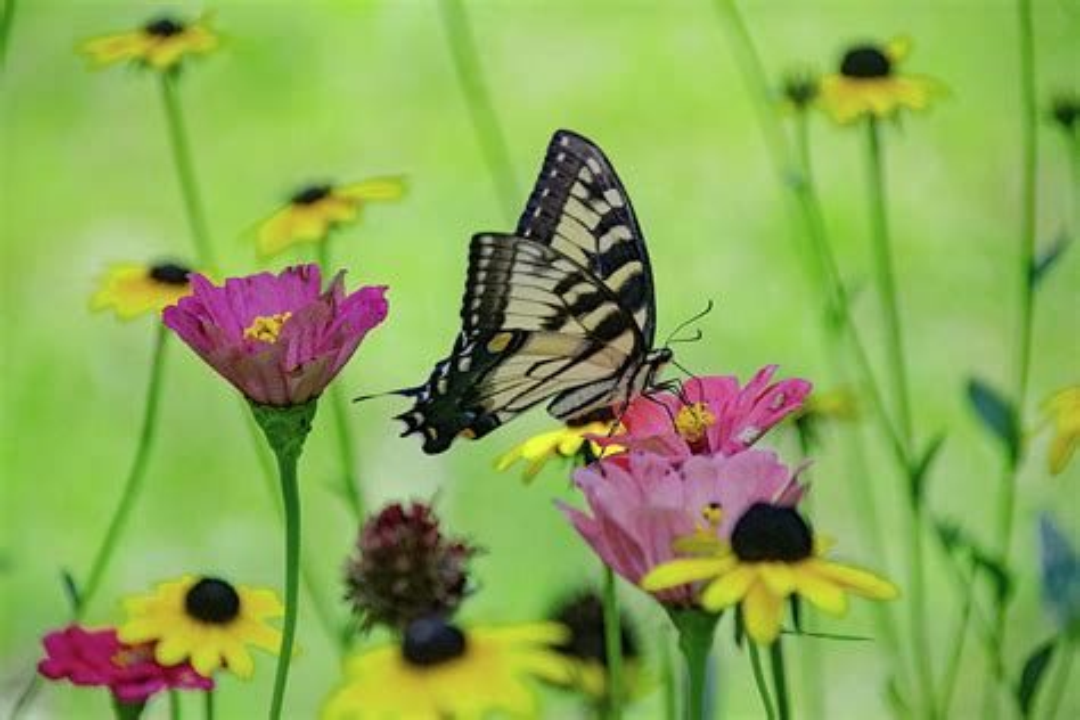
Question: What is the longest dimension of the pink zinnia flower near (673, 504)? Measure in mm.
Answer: 51 millimeters

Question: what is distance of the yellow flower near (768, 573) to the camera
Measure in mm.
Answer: 669 millimeters

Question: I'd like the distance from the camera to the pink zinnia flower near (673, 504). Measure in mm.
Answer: 677 millimeters

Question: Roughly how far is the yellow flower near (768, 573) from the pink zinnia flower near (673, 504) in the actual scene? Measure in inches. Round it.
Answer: 1 inch

